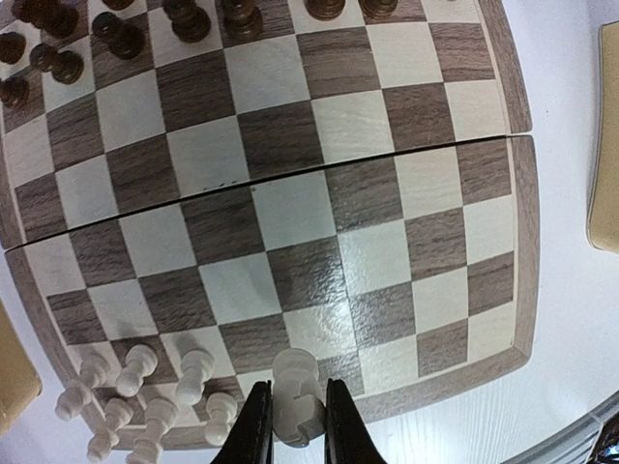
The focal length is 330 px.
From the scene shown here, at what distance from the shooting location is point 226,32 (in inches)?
4.65

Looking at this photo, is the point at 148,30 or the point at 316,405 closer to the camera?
the point at 316,405

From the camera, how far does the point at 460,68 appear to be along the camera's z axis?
12.8cm

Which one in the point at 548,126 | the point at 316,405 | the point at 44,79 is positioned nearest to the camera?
the point at 316,405

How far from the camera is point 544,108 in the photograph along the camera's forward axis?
0.521 feet

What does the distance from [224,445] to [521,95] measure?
186 millimetres

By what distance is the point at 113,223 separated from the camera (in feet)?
0.43

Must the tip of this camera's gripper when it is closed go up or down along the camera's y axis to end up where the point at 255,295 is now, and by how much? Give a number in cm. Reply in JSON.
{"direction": "up", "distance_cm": 2.2}

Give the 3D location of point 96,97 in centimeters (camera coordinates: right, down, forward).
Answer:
(-9.1, -5.8, 12.0)

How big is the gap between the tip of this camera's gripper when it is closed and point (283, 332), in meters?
0.05

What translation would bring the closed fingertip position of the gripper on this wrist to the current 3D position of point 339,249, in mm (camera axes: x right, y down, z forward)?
(17, -43, 47)

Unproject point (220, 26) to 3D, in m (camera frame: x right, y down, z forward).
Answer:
(-0.034, -0.084, 0.119)

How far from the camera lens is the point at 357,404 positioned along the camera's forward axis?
0.16 meters

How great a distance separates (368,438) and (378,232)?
0.09 meters

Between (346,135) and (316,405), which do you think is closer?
(316,405)

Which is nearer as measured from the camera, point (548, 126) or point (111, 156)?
point (111, 156)

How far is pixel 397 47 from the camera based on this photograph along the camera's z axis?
0.12 m

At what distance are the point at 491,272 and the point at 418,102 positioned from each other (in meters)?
0.09

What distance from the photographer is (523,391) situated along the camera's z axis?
0.20m

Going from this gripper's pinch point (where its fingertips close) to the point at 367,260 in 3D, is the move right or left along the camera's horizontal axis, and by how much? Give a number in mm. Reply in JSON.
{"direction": "right", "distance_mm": 29}

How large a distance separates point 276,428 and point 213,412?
78 millimetres

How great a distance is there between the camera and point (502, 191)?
141 mm

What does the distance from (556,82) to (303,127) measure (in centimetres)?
17.6

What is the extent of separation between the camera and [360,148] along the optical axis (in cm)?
13.2

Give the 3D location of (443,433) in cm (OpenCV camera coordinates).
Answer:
(10.9, 15.8, 20.2)

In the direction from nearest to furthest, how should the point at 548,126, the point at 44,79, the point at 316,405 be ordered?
the point at 316,405 → the point at 44,79 → the point at 548,126

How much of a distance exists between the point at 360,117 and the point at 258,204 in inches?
2.18
